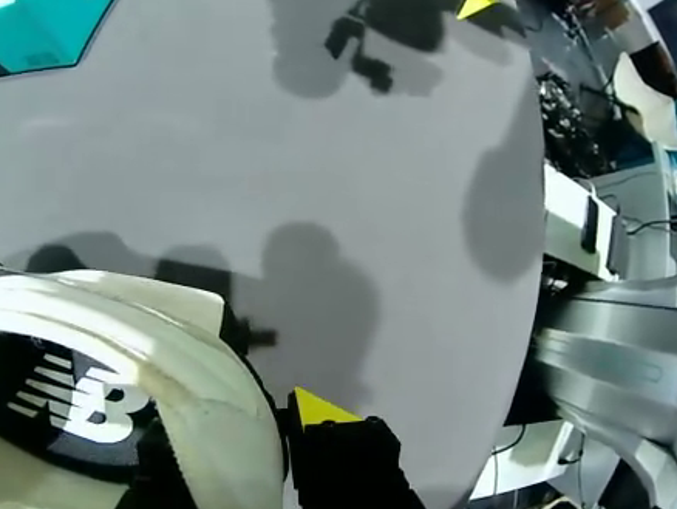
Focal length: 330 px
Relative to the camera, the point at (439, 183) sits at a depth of 339 mm.
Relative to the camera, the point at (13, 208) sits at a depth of 224 mm.
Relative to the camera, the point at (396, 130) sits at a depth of 329 mm.
